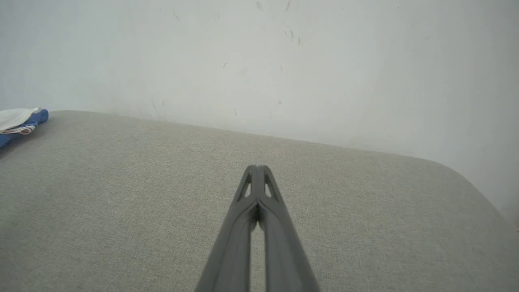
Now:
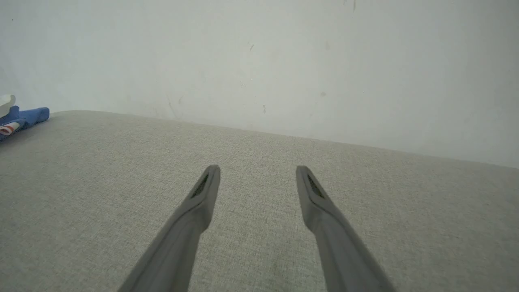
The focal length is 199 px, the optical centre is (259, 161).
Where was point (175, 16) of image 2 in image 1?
[160, 34]
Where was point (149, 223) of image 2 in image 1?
[166, 190]
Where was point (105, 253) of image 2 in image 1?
[144, 206]
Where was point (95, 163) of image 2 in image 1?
[114, 156]
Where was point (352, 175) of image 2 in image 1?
[290, 161]
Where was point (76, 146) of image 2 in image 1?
[90, 143]
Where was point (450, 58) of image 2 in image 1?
[363, 81]
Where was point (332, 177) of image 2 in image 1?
[278, 162]
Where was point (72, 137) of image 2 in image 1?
[82, 136]
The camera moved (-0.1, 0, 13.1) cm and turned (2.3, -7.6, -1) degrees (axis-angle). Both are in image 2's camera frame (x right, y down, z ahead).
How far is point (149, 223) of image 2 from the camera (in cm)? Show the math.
In image 1: (166, 190)
Lens distortion: small
Without the rotation = (166, 190) rotated by (-2.3, 7.6, 1) degrees = (195, 195)
Shift in x = 195 − 149 = 46 px
Pixels from centre = 195 − 259 = -64 px
Depth = (focal length × move right − pixels from centre × move ahead) / shift = (199 × (-0.1) − (-64) × 13.1) / 46 = (-19.9 − (-838.4)) / 46 = 818.5 / 46 = 17.8 cm
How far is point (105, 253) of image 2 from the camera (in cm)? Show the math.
In image 1: (144, 206)
Lens distortion: small
Without the rotation = (144, 206) rotated by (-2.3, 7.6, 1) degrees = (175, 210)
Shift in x = 175 − 105 = 70 px
Pixels from centre = 175 − 259 = -84 px
Depth = (focal length × move right − pixels from centre × move ahead) / shift = (199 × (-0.1) − (-84) × 13.1) / 70 = (-19.9 − (-1100.4)) / 70 = 1080.5 / 70 = 15.4 cm
